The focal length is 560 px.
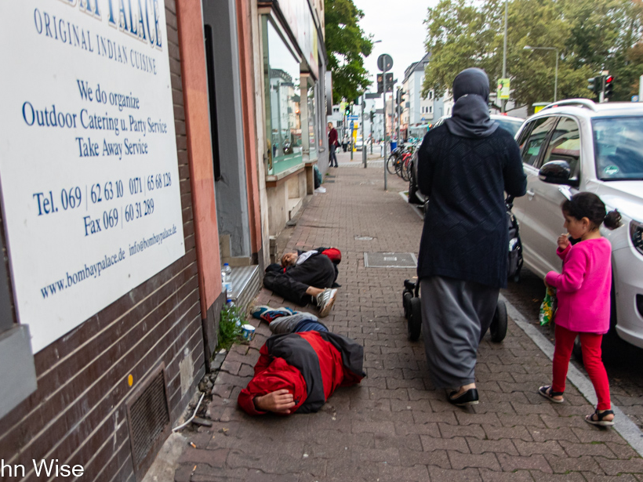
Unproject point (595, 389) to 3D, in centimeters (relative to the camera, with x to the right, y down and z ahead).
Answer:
(163, 89, 333)

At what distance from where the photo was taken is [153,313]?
3.01m

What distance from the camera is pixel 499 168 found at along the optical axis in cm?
352

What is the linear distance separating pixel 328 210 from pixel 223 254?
670 cm

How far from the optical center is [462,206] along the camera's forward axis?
3.54 m

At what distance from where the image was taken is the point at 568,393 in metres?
3.81

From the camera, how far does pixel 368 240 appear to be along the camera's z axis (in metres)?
9.20

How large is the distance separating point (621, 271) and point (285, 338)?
7.54ft

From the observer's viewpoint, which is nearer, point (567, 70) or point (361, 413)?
point (361, 413)

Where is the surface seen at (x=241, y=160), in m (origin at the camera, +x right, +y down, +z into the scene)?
(-0.79, -0.80, 5.56)

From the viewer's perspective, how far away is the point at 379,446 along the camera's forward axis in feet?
10.4

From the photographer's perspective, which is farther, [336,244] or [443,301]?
[336,244]

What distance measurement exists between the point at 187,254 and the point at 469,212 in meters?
1.81

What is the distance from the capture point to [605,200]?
4.18m

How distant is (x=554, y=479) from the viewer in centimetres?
285

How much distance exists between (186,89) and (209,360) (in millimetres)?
1857

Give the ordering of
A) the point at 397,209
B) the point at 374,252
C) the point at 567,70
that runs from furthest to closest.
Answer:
the point at 567,70
the point at 397,209
the point at 374,252

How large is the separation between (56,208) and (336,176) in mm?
19836

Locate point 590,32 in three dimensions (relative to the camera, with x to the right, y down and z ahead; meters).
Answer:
(23.78, -18.42, 49.43)

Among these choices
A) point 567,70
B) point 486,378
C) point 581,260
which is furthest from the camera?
point 567,70

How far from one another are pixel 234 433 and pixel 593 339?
219 cm

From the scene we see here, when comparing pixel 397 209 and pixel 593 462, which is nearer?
pixel 593 462

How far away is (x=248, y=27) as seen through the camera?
6012 mm
